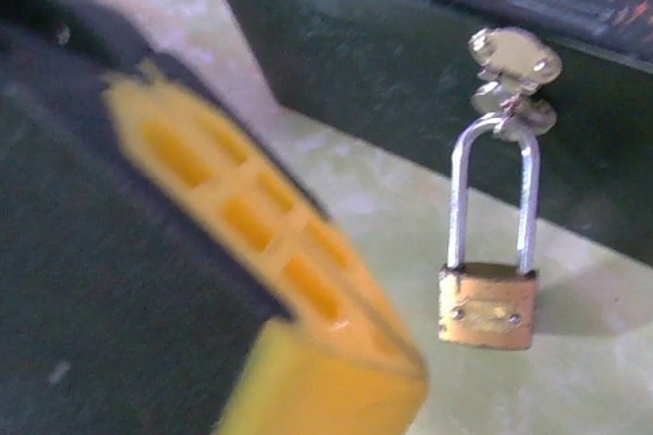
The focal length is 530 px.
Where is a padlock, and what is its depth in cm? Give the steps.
Pixel: (488, 298)
Edge pixels: (483, 346), (502, 113)
Size in pixels = sqrt((502 - 483)^2 + (346 - 113)^2) = 234 px
True size ≈ 7.2 cm
Distance = focal length * true size / size in pixels = 530 * 7.2 / 234 = 16.3 cm
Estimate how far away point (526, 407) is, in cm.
17.3
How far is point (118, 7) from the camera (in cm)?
28.2
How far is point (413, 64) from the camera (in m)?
0.155
